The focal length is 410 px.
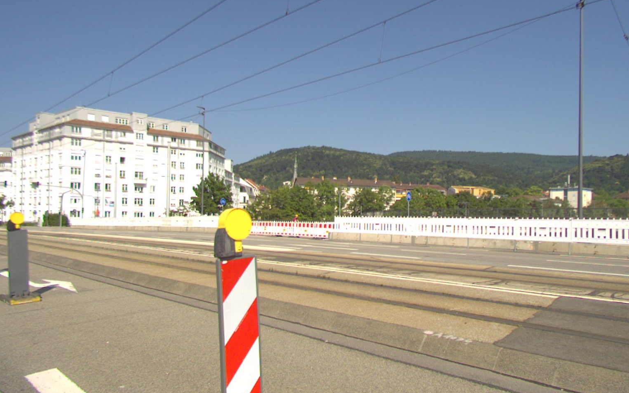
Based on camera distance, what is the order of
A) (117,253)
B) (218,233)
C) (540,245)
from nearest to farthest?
(117,253)
(540,245)
(218,233)

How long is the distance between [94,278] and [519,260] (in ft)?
41.3

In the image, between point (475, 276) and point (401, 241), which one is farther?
point (401, 241)

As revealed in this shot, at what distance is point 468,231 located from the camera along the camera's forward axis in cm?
1941

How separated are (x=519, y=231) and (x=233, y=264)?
13.3 m

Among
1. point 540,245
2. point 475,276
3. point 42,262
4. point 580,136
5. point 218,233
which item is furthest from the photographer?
point 218,233

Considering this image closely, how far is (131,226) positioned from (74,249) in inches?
1347

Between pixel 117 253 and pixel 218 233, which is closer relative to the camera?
pixel 117 253

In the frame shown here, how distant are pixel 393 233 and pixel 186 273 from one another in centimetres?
1496

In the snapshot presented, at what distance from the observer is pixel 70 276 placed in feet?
33.0

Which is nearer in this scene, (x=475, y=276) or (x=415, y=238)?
(x=475, y=276)

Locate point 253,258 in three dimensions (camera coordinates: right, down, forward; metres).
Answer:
(-1.75, 1.76, 12.09)

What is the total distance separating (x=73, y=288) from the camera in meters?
8.46

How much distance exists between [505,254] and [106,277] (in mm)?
14307

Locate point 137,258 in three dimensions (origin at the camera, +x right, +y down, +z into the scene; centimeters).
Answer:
(-519, 178, 1243)

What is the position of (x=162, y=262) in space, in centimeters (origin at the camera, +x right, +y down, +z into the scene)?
(-409, 174, 1139)

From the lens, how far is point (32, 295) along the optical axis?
7.28 m

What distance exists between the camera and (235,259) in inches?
456

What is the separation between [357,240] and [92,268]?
15451 mm

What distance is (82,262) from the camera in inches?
454

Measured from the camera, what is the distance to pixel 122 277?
360 inches

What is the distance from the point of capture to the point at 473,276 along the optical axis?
27.3 ft

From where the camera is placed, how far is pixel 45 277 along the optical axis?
32.6 ft
